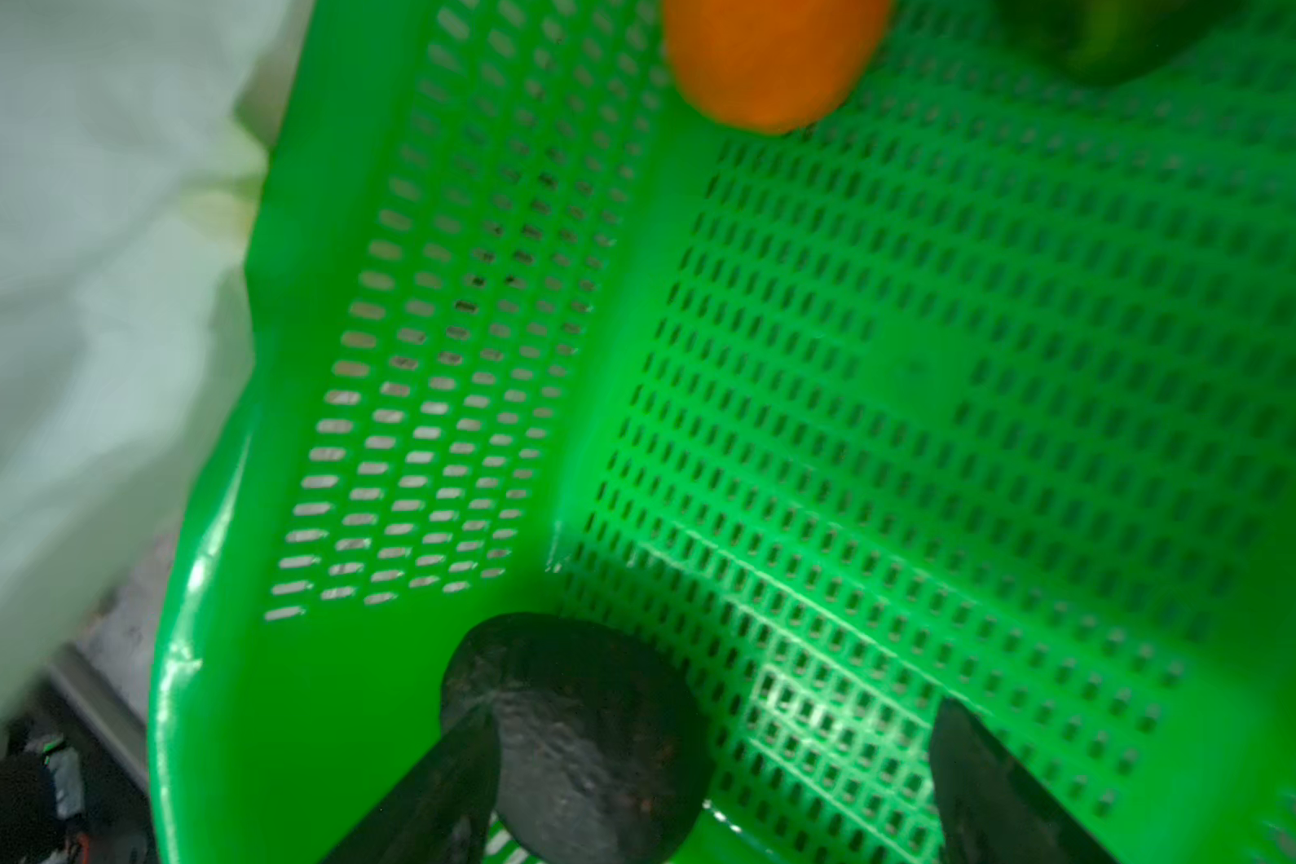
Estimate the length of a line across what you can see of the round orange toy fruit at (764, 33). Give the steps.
True span ~ 5.7 cm
Endpoints: (664, 33), (883, 33)
Span in the image = 883 - 664 = 219 px
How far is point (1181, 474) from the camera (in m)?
0.129
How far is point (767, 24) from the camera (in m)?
0.131
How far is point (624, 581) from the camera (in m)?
0.188
